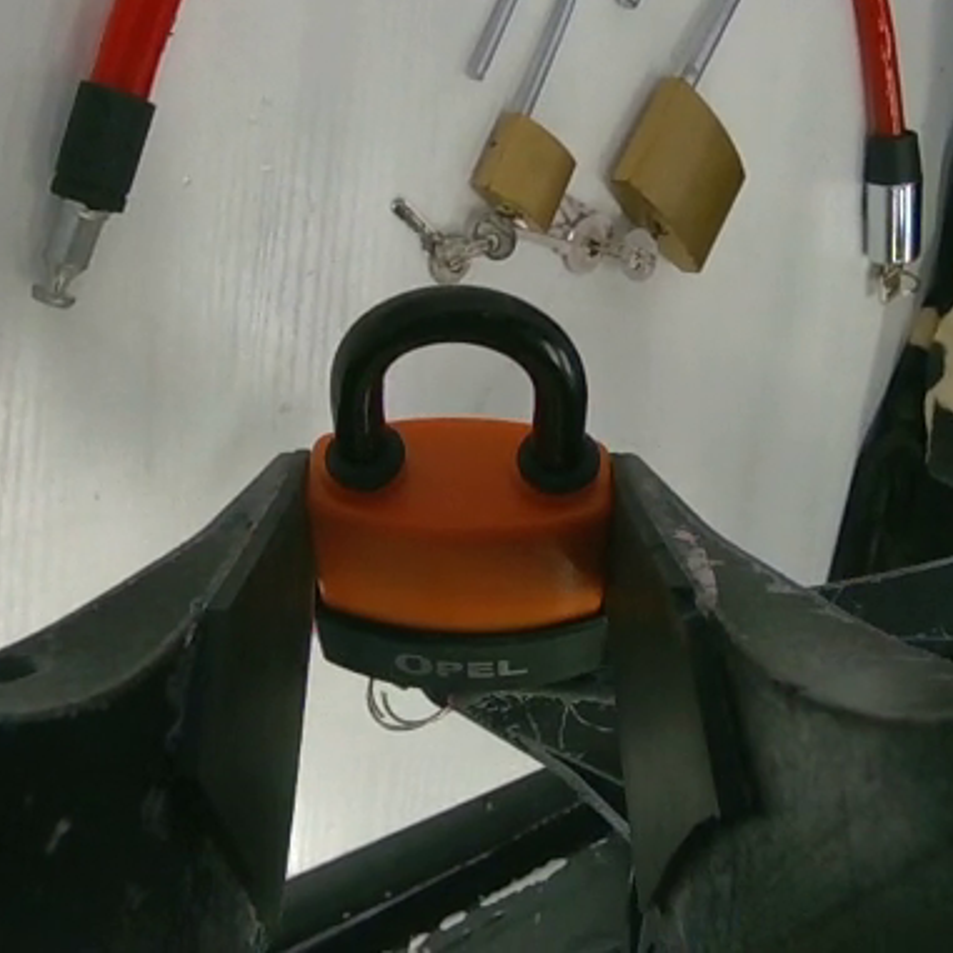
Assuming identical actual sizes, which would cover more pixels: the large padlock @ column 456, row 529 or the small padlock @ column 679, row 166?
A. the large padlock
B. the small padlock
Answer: A
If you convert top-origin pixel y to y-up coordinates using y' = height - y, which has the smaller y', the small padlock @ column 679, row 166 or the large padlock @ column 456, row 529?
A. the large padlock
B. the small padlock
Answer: A
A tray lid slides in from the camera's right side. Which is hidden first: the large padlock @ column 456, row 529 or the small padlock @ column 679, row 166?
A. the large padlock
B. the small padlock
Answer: B
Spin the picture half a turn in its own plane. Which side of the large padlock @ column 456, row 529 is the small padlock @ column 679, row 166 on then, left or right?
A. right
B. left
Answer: B
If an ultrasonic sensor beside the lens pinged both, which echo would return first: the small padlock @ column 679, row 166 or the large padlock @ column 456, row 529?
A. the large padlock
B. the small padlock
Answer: A
